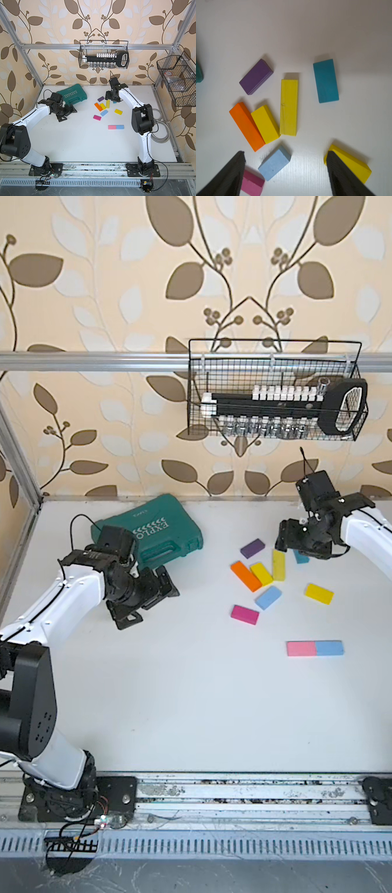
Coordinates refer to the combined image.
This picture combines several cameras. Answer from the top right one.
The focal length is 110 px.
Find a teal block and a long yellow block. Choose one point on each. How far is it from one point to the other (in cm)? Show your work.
Teal block: at (326, 81), depth ~ 17.1 cm
Long yellow block: at (289, 107), depth ~ 18.8 cm
Offset across the image ~ 7.0 cm
Depth offset = 18.8 - 17.1 = 1.7 cm
Total distance = sqrt(offset across the image**2 + depth offset**2) = sqrt(7.0**2 + 1.7**2) = 7.2 cm
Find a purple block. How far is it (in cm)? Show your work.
Location: (256, 76)
Edges: (243, 89), (267, 65)
Size in pixels = sqrt((267 - 243)**2 + (89 - 65)**2) = 34 px
Real size ~ 6.2 cm
Depth = focal length * real size / size in pixels = 110 * 6.2 / 34 = 20.1 cm
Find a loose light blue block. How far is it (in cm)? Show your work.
Location: (274, 162)
Edges: (261, 174), (286, 151)
Size in pixels = sqrt((286 - 261)**2 + (174 - 151)**2) = 34 px
Real size ~ 6.5 cm
Depth = focal length * real size / size in pixels = 110 * 6.5 / 34 = 21.0 cm
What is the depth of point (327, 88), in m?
0.17
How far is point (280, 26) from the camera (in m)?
0.20
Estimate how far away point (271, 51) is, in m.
0.20
